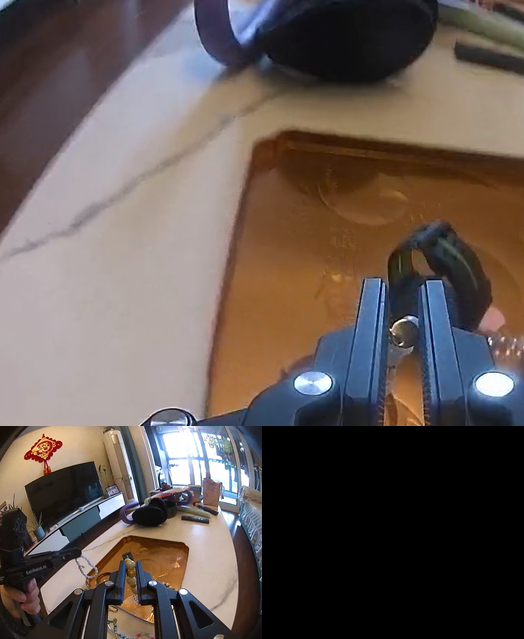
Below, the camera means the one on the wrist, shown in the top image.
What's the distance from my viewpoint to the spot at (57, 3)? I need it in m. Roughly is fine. 1.48 meters.
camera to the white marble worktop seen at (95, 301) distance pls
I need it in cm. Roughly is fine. 26 centimeters.
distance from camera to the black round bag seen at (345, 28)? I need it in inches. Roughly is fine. 14 inches.
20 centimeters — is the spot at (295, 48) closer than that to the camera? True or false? False.
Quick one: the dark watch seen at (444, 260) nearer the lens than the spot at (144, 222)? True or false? True.
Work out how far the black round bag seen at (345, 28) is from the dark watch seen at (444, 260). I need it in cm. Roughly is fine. 23 centimeters.
